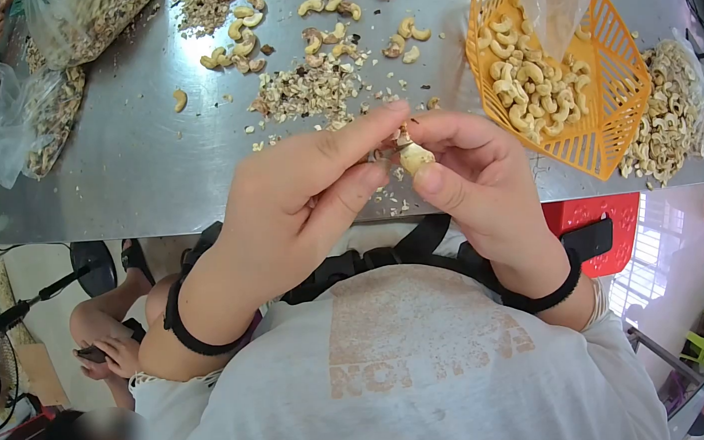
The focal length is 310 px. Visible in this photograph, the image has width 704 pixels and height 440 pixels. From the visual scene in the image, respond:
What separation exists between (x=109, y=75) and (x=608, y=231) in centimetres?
96.0

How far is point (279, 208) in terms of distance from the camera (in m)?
0.13

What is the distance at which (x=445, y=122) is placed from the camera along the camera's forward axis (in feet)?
0.47

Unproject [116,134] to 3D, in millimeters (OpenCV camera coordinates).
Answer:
(-290, -99, 284)

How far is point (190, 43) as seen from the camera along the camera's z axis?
26.9 centimetres

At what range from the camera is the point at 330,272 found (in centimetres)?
27.6

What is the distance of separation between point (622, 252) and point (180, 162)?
916 mm

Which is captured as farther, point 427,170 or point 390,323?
point 390,323

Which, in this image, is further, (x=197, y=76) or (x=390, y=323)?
(x=197, y=76)

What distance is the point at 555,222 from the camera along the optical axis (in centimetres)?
53.2

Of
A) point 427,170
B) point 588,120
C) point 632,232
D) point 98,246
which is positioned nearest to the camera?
point 427,170

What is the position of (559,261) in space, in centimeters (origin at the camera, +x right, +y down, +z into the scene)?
(14.3, 3.1, 17.7)

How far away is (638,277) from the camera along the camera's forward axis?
5.23m

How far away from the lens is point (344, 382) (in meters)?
0.14

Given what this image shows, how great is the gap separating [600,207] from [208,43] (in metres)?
0.78

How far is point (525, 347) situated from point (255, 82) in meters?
0.32

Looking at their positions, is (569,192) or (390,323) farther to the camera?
(569,192)

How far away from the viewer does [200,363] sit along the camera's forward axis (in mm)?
198

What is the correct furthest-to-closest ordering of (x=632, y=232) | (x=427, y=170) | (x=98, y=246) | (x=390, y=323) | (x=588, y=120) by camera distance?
(x=98, y=246) → (x=632, y=232) → (x=588, y=120) → (x=390, y=323) → (x=427, y=170)

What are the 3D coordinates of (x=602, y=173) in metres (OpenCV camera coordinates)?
(0.256, -0.044, 0.235)

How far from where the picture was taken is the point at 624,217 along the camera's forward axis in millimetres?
528

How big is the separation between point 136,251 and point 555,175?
130.6 cm

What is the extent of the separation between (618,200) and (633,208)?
75mm
